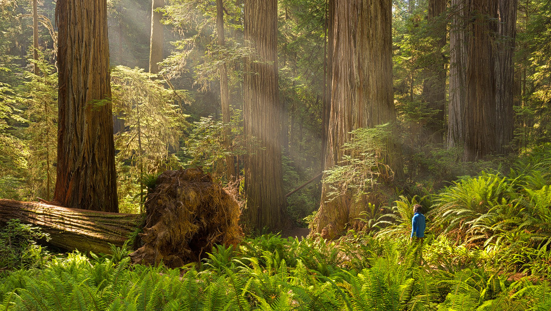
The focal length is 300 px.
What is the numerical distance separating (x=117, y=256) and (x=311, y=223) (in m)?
3.73

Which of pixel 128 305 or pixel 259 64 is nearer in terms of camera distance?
pixel 128 305

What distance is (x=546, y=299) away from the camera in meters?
2.28

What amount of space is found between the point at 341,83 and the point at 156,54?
29.1 feet

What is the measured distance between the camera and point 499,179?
4.79m

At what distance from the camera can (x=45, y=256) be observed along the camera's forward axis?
17.6 ft

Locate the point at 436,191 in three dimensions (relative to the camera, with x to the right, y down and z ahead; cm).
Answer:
(327, 73, 620)

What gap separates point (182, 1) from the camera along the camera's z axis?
11500 mm

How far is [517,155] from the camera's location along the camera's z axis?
8.57m

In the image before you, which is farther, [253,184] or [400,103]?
[400,103]

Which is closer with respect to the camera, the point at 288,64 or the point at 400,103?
the point at 400,103

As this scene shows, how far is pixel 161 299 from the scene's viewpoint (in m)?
2.90

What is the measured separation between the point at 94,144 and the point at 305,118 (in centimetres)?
1253

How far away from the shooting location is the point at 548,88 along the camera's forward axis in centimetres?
1025

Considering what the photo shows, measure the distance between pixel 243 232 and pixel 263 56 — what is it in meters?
5.14

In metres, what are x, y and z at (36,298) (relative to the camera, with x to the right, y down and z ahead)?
(-2.17, 1.30, 2.77)

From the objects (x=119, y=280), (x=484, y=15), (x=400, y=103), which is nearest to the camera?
(x=119, y=280)

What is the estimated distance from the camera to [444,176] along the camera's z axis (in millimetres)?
6398

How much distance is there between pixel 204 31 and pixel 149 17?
1335 cm

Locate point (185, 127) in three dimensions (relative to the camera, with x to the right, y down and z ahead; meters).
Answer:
(-2.99, -0.91, 10.11)

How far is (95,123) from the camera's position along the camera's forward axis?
674 cm

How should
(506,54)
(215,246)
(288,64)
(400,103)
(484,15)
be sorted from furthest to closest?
(288,64), (400,103), (506,54), (484,15), (215,246)

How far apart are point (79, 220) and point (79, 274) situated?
2.92 m
